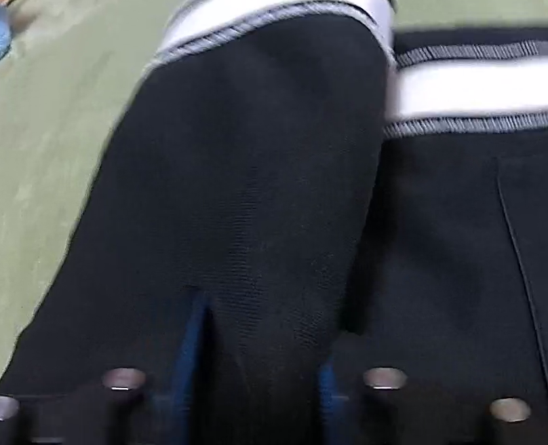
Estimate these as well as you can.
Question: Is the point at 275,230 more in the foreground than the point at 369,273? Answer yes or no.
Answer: yes

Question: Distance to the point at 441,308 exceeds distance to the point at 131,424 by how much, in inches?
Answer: around 2.8 inches

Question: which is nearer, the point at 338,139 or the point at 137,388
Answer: the point at 137,388

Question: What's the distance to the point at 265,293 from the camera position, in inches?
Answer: around 4.6 inches

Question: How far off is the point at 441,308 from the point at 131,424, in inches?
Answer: around 4.4 inches

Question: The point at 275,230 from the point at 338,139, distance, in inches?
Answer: around 1.5 inches

